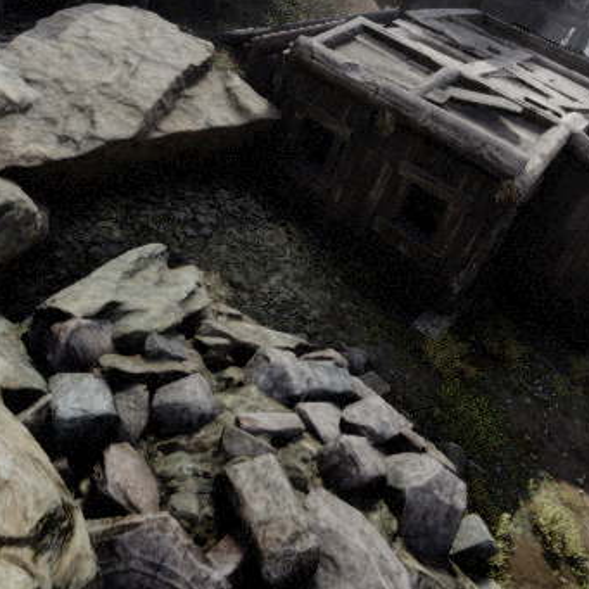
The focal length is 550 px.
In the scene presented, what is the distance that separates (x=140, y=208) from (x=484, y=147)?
560 cm

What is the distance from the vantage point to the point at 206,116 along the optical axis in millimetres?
8999

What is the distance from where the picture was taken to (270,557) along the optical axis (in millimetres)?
4552

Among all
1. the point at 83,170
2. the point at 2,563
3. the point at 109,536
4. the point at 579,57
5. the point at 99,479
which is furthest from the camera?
the point at 579,57

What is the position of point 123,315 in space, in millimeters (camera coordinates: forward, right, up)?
(6358, -1949, -211)

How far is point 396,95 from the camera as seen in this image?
341 inches

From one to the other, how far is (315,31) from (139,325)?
8102mm

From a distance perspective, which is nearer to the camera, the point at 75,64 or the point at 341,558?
the point at 341,558

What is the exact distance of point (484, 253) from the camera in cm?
891

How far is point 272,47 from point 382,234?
216 inches

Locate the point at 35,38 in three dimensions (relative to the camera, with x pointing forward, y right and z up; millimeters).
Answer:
(8655, -4220, 4182)

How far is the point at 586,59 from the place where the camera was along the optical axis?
14650mm

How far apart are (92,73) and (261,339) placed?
4.85 m

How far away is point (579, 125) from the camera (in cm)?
980

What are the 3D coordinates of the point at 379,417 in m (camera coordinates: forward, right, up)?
(6.48, 0.97, -1.37)

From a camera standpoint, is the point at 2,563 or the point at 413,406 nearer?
the point at 2,563

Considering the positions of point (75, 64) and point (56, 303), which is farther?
point (75, 64)

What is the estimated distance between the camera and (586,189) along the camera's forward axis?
32.0 feet

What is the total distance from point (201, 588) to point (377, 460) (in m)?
2.42

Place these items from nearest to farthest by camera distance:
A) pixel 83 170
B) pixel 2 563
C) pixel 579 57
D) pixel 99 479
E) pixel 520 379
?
pixel 2 563, pixel 99 479, pixel 83 170, pixel 520 379, pixel 579 57

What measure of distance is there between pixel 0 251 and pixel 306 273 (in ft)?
15.7

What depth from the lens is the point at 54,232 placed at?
8.13m

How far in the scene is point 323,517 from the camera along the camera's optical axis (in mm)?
5209
